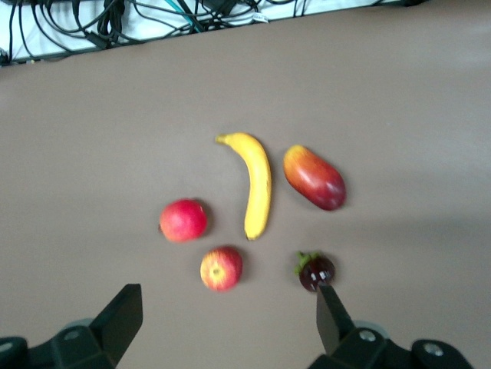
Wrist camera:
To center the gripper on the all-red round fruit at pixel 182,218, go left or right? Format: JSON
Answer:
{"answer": "left"}
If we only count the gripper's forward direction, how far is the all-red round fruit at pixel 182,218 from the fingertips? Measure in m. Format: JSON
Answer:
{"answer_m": 0.325}
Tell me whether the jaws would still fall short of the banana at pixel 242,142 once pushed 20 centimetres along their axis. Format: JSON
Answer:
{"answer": true}
